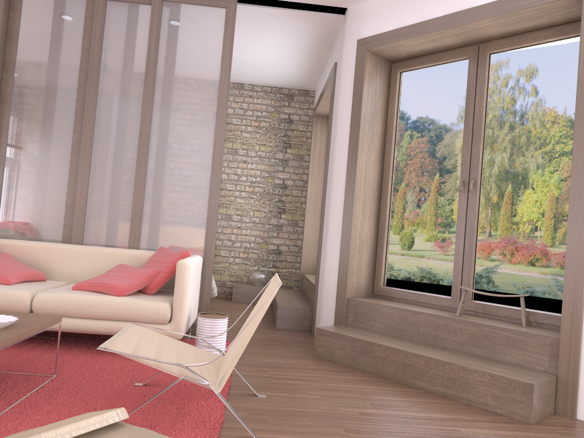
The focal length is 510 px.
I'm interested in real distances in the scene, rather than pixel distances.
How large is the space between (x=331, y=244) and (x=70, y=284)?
232cm

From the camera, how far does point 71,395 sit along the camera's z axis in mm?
2777

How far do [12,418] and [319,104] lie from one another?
17.1 ft

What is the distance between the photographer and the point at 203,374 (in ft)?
8.45

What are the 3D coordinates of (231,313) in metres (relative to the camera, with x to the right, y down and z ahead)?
(-0.74, 1.14, 6.13)

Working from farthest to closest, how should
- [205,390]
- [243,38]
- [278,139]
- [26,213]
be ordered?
[278,139] → [243,38] → [26,213] → [205,390]

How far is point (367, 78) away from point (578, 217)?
2235 millimetres

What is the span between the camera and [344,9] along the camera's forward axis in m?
5.00

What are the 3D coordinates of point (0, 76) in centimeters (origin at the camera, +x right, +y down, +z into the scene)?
(-273, -133, 474)

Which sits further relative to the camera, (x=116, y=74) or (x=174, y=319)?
(x=116, y=74)

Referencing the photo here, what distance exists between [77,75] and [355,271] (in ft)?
10.6

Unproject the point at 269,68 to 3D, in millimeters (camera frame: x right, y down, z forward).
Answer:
(-307, -2046, 6887)

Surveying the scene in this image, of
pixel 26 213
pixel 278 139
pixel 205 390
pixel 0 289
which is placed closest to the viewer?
pixel 205 390

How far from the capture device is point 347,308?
4586 mm

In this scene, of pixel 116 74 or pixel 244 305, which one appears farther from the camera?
pixel 244 305

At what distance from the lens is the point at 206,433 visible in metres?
2.42

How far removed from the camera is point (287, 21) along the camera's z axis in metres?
5.32

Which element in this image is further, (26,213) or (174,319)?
(26,213)

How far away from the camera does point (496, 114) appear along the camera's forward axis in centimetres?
412

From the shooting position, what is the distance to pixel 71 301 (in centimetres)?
364

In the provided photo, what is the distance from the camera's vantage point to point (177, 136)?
15.7 feet

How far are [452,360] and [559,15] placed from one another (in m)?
2.60

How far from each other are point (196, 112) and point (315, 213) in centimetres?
290
